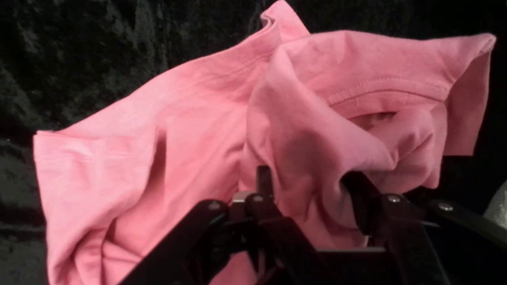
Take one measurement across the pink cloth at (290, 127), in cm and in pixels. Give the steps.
Physical span ≈ 27.5 cm
Edge pixels: (36, 167), (486, 97)
Span in pixels = √((486 − 36)² + (167 − 97)²) = 455 px
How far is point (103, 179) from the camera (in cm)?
17.6
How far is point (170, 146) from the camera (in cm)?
19.2
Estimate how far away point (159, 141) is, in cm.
19.3
